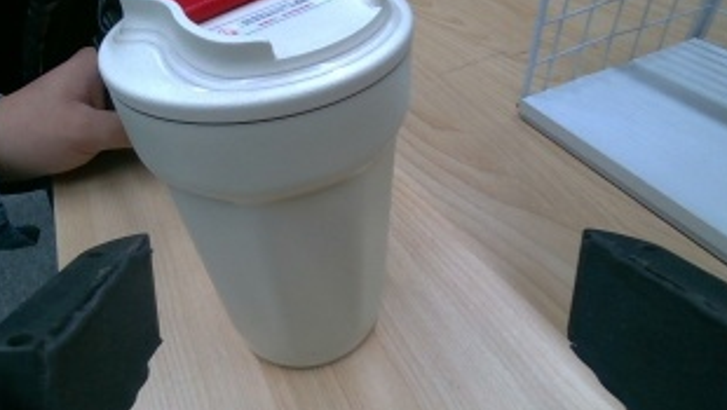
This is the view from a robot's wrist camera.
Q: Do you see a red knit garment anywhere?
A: no
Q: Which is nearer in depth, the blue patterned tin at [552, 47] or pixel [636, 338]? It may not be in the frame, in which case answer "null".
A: null
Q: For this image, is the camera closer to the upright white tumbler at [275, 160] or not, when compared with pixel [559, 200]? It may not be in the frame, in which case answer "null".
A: yes
